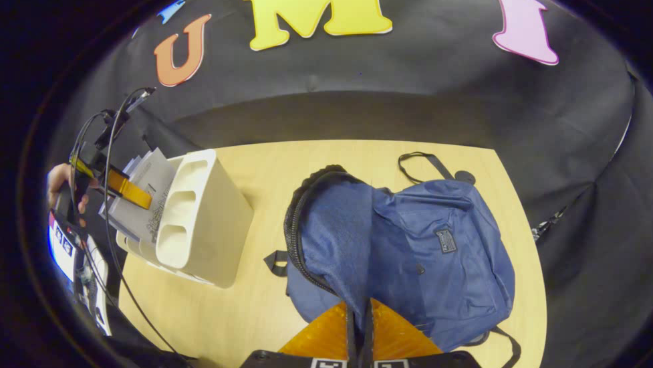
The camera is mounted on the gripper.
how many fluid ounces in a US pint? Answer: There are 16 US fluid ounces in a US pint.
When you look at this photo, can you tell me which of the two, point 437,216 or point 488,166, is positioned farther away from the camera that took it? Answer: point 488,166
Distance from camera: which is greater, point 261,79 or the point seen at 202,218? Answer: point 261,79
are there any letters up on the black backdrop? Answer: Yes, there are several colourful letters on it.
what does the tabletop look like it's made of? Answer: It looks like light-coloured wood or a wood-effect laminate.
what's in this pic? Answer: A wrist or gripper camera view of a blue backpack lying on a light wooden table, next to a white holder with papers in it, with colourful letters on a black backdrop behind.
